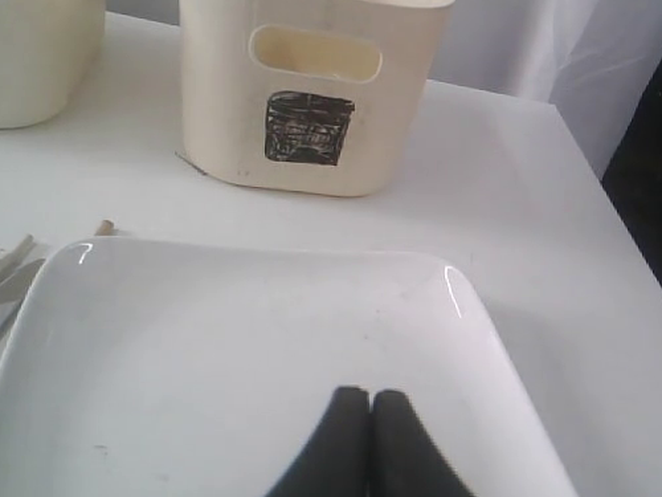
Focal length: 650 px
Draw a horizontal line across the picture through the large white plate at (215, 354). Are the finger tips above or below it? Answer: below
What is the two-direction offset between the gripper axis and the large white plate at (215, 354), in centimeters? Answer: left by 8.0, then down by 9.5
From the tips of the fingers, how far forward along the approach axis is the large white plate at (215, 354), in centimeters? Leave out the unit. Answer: 20.4
